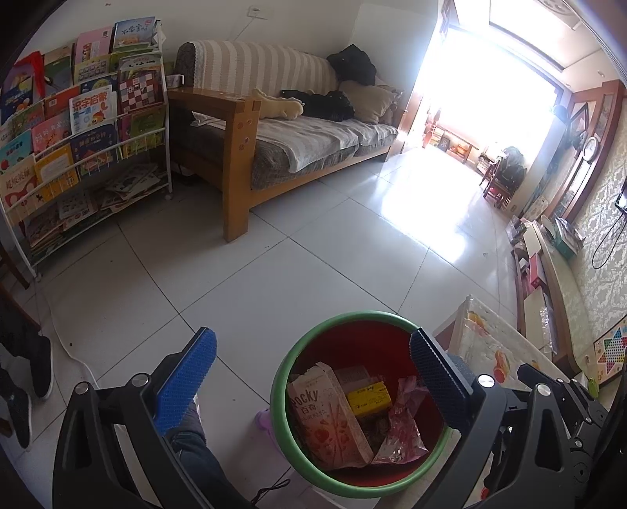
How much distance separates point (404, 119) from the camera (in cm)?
194.7

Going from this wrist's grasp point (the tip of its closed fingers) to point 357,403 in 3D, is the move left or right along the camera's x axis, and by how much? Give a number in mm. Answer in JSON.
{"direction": "right", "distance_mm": 59}

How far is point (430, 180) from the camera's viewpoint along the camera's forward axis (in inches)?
87.50

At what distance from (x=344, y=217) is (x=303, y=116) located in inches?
28.08

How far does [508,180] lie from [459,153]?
190.5 cm

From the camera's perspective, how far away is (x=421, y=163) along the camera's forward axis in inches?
100.99

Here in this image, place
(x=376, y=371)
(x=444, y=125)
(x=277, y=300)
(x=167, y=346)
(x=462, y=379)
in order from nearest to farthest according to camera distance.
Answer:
(x=462, y=379) → (x=376, y=371) → (x=167, y=346) → (x=277, y=300) → (x=444, y=125)

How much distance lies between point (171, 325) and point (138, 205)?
76.6 centimetres

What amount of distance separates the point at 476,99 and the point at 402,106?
2601mm

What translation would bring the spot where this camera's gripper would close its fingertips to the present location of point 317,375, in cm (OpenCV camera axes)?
(0.5, 10.5, 14.8)

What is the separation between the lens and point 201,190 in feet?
3.924

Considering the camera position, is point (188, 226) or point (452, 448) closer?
point (452, 448)

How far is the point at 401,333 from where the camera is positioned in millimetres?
315

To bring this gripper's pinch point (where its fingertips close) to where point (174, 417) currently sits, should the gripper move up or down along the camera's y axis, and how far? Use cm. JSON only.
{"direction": "down", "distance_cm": 2.4}

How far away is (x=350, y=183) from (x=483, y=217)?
156.7 cm

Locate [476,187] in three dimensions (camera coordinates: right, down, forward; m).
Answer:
(2.329, -1.090, 2.754)

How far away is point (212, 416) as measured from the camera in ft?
1.746

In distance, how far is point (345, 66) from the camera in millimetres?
1491

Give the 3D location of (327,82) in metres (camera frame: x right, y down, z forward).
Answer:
(0.114, -1.463, 1.544)

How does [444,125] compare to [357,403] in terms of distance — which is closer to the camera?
[357,403]

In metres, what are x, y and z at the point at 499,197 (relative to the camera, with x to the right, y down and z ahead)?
(2.531, -0.903, 2.472)

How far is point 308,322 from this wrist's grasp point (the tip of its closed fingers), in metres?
0.711

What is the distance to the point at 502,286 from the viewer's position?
1284 mm

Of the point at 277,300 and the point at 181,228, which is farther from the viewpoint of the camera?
the point at 181,228

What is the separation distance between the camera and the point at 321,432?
25.5 centimetres

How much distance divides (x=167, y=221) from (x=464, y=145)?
4.963 metres

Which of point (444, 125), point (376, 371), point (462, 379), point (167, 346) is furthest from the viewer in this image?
point (444, 125)
